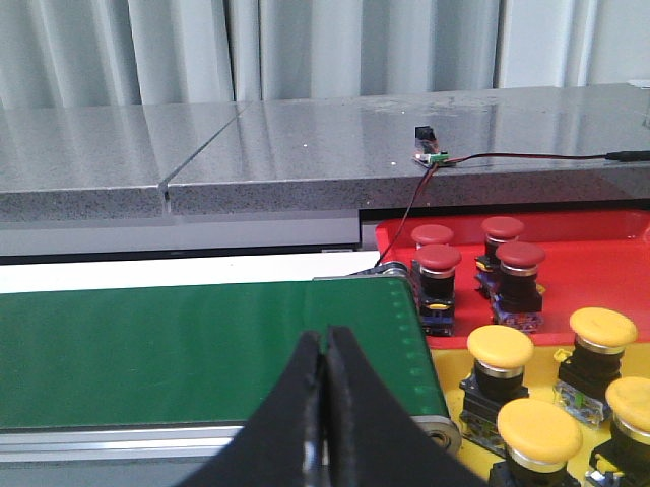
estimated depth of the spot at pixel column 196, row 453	27 cm
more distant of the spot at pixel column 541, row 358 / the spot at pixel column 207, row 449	the spot at pixel column 541, row 358
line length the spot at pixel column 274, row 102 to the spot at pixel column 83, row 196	59 cm
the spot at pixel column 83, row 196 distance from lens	57 cm
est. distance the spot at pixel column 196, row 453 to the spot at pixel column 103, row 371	9 cm
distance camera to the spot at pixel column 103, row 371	31 cm
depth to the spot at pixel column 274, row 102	109 cm
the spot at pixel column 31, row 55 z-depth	118 cm
